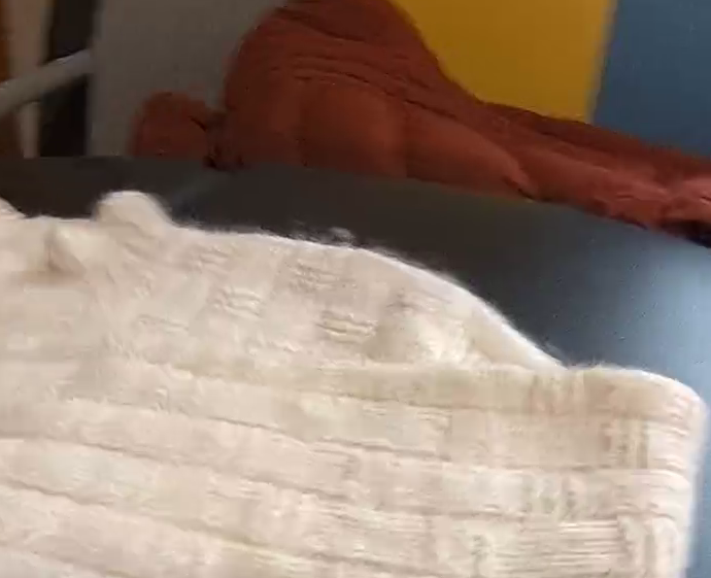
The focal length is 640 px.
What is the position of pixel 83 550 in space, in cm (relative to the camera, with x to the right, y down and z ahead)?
(-5.9, 5.0, 11.7)

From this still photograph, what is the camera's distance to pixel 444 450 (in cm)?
13.2

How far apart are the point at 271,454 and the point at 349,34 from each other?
57.8cm

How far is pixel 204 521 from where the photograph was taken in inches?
4.79

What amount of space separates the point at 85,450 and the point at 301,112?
442mm

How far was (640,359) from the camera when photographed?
0.661ft

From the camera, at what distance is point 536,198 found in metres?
0.421

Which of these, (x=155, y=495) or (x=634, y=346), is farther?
(x=634, y=346)

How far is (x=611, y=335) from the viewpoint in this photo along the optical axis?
213mm

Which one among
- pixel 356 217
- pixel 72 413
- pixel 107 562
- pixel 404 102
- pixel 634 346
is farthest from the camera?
pixel 404 102

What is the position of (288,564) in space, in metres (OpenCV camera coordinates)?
(-0.014, 0.051, 0.113)

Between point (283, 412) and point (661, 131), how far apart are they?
28.93 inches

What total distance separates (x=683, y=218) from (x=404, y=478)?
11.18 inches

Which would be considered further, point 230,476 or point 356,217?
point 356,217

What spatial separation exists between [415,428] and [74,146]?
1068 millimetres

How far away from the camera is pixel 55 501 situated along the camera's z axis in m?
0.129

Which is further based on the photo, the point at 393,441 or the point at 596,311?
the point at 596,311

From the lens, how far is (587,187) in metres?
0.414

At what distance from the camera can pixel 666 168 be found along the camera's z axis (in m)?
0.637

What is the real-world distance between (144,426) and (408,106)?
1.596 feet

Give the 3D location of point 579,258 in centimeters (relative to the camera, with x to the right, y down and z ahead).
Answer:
(9.5, -1.6, 26.5)

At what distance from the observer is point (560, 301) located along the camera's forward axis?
233mm

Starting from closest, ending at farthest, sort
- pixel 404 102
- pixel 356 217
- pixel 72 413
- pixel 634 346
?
pixel 72 413, pixel 634 346, pixel 356 217, pixel 404 102
